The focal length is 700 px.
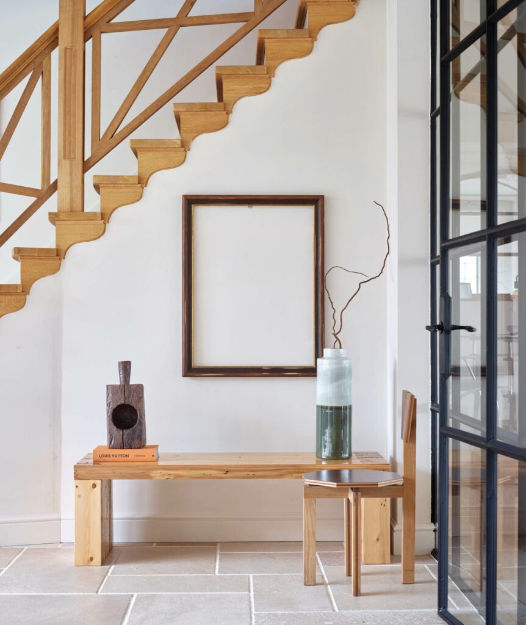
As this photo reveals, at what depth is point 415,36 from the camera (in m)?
3.62

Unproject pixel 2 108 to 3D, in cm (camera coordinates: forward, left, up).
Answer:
(490, 181, 142)

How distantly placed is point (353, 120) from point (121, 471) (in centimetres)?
221

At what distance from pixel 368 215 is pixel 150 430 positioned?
1.66 m

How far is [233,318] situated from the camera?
12.5 feet

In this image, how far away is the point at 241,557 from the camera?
137 inches

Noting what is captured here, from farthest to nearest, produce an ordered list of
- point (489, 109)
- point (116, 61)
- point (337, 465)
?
point (116, 61) > point (337, 465) > point (489, 109)

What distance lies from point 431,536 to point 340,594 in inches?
30.8

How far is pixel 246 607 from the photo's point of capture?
9.36 feet

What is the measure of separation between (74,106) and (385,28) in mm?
1750

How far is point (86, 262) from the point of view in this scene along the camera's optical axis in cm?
379

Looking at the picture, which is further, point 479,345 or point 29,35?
point 29,35

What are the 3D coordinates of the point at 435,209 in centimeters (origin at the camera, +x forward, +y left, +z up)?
(357, -88, 52)

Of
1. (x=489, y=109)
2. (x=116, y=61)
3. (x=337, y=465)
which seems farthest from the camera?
(x=116, y=61)

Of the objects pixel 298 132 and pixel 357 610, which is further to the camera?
pixel 298 132

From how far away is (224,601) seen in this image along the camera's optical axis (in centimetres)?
292

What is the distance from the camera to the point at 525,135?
221cm

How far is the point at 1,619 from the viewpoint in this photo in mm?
2740

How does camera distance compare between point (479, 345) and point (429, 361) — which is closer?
point (479, 345)

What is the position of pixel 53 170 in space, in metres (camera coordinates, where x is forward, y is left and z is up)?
(4.98, 1.48, 1.00)

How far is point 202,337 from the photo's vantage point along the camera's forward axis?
12.5 ft

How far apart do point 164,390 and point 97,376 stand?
1.21ft

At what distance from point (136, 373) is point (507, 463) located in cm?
213
